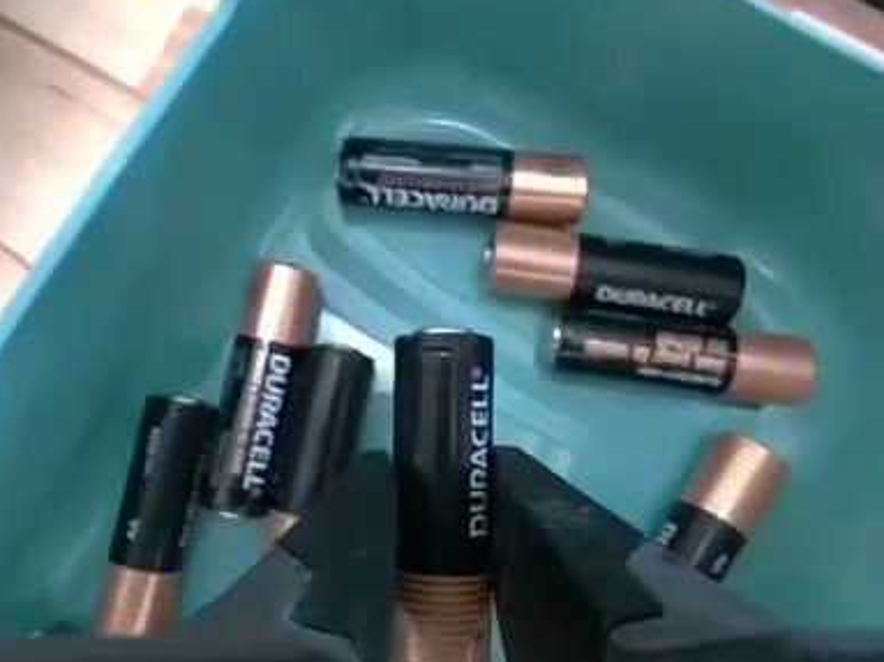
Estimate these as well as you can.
Gripper tips nearest to the green bin at 75,354 or the copper-topped battery at 442,492?
Options: the green bin | the copper-topped battery
the copper-topped battery
